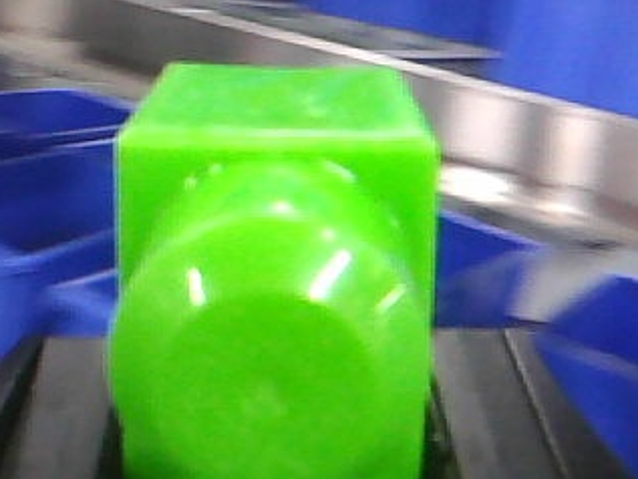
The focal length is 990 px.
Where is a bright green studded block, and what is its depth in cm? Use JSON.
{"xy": [274, 262], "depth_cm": 8.9}
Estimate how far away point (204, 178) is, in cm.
10.2
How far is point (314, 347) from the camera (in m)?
0.090
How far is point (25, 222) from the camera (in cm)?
163.1
